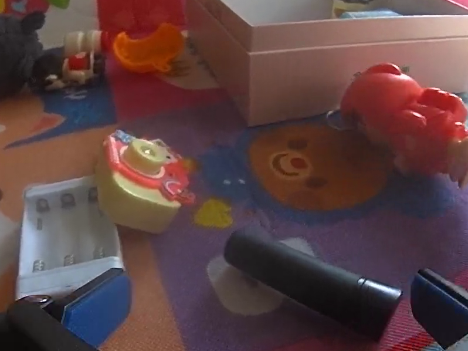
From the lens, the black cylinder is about 15 cm away.
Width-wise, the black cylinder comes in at 2 cm.
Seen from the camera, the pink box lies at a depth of 25 cm.
